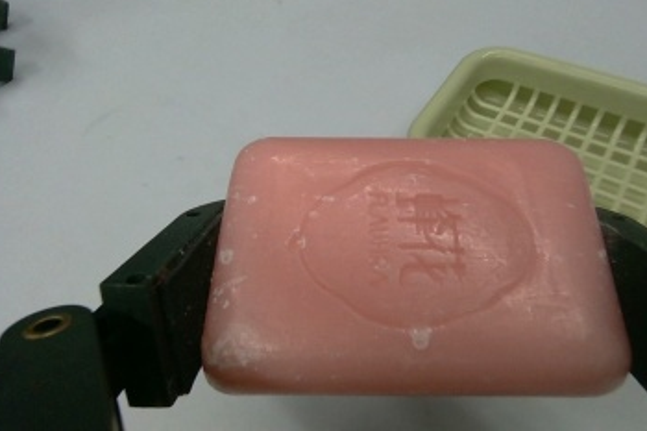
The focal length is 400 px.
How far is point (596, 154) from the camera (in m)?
0.176
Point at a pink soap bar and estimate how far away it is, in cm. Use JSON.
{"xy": [413, 270], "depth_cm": 7.1}
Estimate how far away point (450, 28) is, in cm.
25.8
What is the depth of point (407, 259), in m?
0.072
